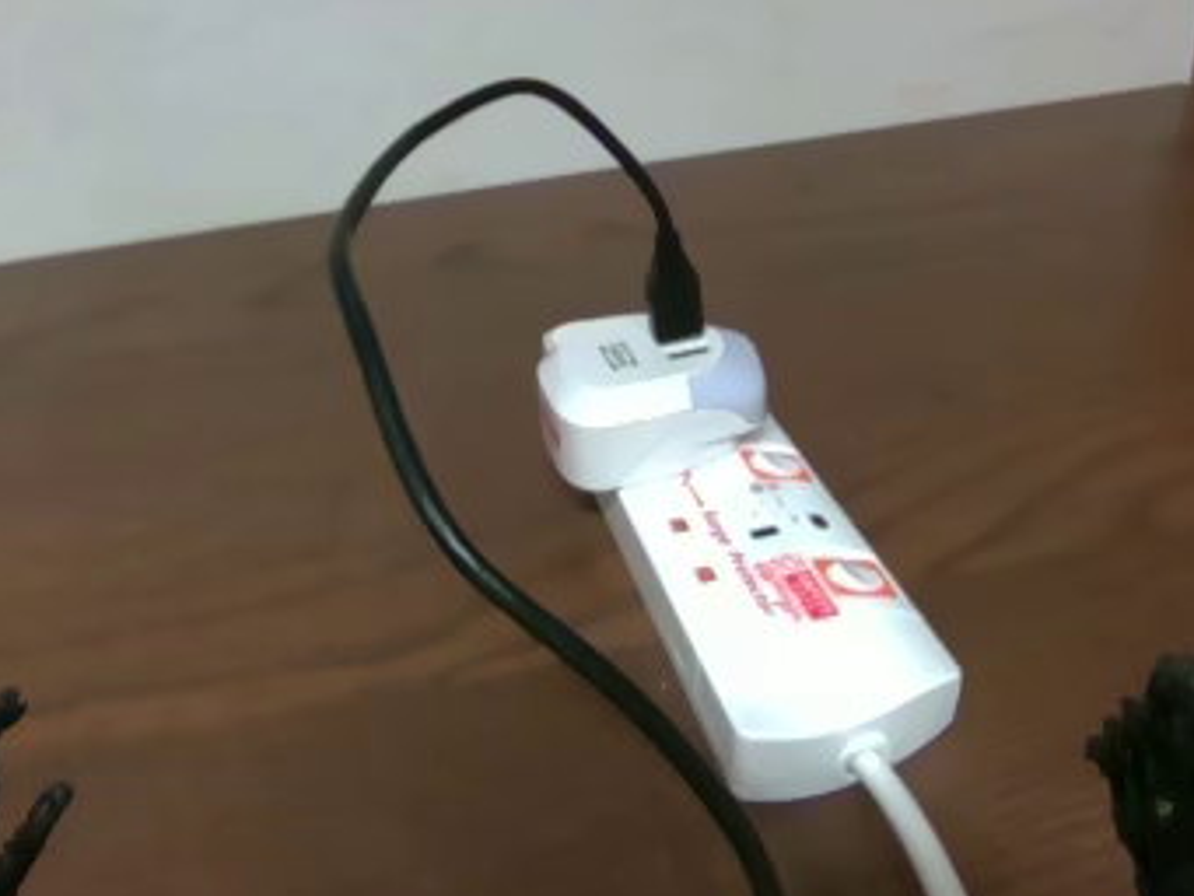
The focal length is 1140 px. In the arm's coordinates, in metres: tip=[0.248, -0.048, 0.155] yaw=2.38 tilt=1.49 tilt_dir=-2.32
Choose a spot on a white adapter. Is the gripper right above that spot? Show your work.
White adapter: pixel (625, 397)
Going straight down, the gripper lands: below the picture
Offset right in the picture ≈ 0.017 m
Offset up in the picture ≈ 0.227 m
Picture right, in the arm's axes = (cos(yaw), sin(yaw)) = (cos(2.38), sin(2.38)) = (-0.724, 0.690)
Picture up, in the arm's axes = (-sin(yaw), cos(yaw)) = (-0.690, -0.724)
Move = offset right × picture right + offset up × picture up = 0.017 × (-0.724, 0.690) + 0.227 × (-0.690, -0.724) = (-0.169, -0.153) m
Target = tip + move = (0.248, -0.048) + (-0.169, -0.153) = (0.079, -0.201) m
Distance to move = √((-0.169)² + (-0.153)²) = 0.228 m
Lined up (within 0.02 m)? 0.228 ≥ 0.02, so no
